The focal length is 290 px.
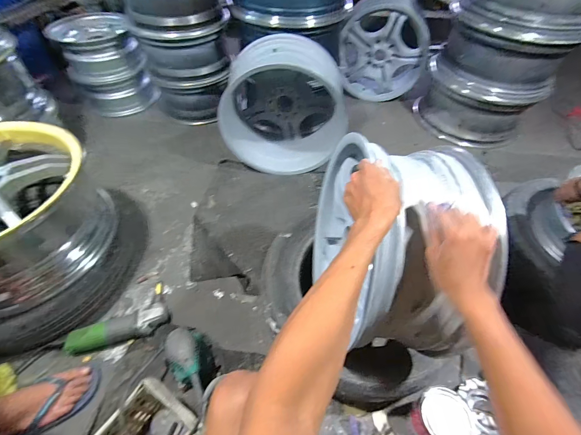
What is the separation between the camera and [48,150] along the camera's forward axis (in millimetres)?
817

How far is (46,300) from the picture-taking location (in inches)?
29.86

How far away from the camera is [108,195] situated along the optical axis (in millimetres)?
944

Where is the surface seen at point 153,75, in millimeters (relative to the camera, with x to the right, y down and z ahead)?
(-620, -649, 1340)

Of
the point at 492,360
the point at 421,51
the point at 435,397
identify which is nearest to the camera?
the point at 492,360

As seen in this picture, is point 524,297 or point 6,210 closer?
point 6,210

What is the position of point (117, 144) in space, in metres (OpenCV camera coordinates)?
(-0.813, -0.343, 1.395)

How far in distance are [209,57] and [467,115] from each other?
1.18 m

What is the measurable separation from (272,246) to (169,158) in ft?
2.69

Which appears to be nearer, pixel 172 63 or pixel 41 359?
pixel 41 359

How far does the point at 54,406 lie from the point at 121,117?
1.25 meters

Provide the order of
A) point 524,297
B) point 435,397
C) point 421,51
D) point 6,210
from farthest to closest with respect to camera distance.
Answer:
point 421,51
point 524,297
point 435,397
point 6,210

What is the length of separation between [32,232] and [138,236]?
31.0 centimetres

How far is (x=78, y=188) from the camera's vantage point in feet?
2.43

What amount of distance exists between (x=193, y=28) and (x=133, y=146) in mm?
594

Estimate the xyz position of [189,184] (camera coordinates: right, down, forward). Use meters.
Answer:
(-0.403, -0.131, 1.181)

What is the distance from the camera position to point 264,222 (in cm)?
106.7

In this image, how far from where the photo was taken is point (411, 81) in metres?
1.42

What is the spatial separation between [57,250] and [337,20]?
1262mm

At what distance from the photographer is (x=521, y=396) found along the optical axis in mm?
311

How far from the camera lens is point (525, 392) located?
311 mm

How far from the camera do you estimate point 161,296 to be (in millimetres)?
895

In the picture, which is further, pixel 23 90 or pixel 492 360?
pixel 23 90
